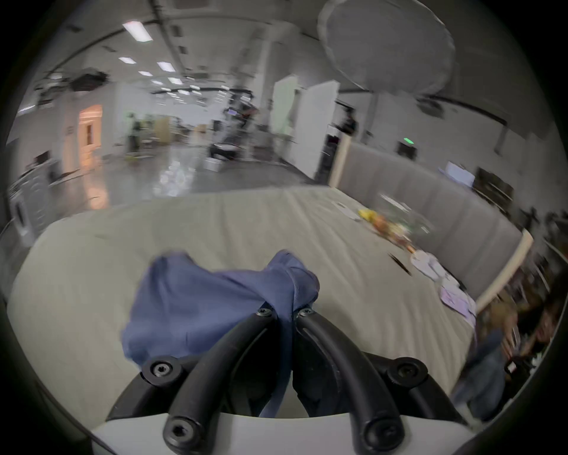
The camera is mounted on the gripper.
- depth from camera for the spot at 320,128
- Somewhere near 2328 millimeters.
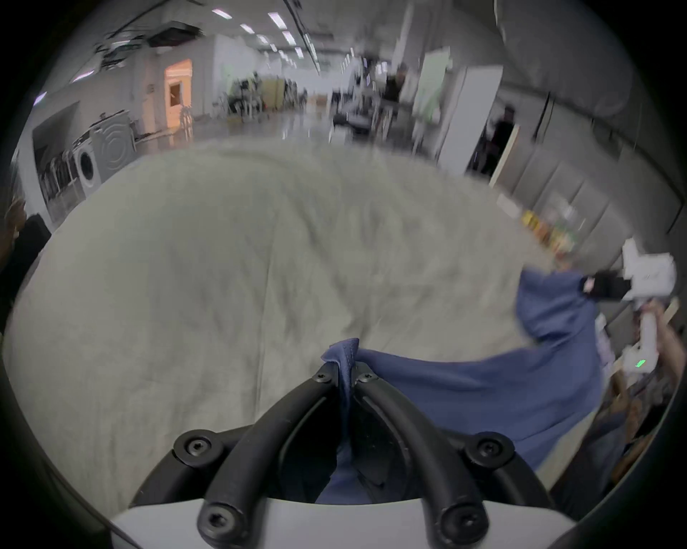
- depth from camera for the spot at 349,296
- Somewhere near 239 millimeters.
